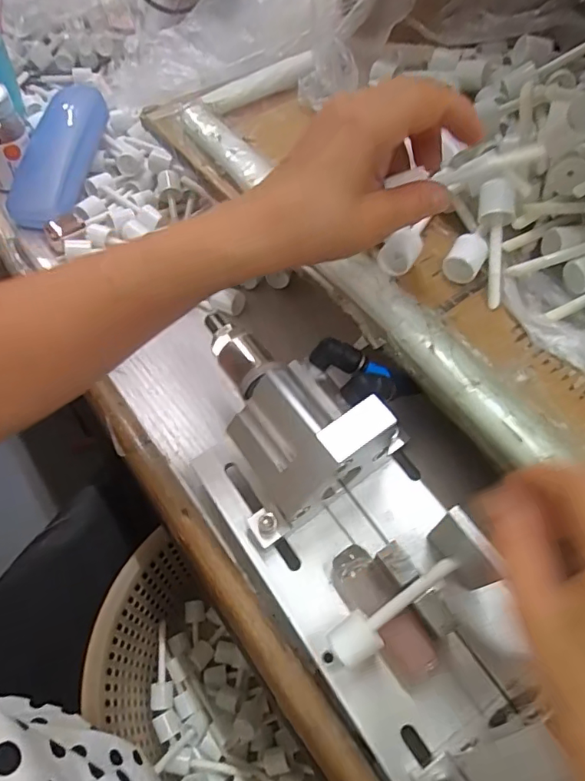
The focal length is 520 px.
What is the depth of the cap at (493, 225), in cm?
30.7
